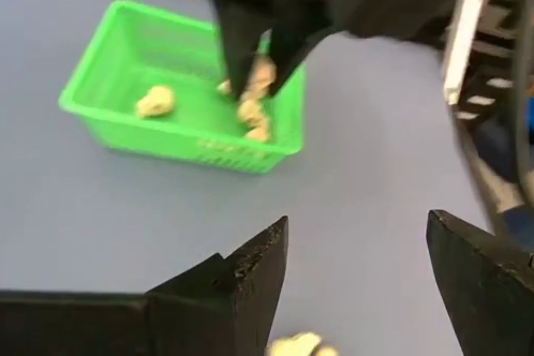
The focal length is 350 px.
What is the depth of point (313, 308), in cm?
25.2
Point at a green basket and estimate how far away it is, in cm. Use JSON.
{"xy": [154, 48], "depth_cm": 29.5}
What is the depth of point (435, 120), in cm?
42.1
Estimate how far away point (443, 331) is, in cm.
27.9
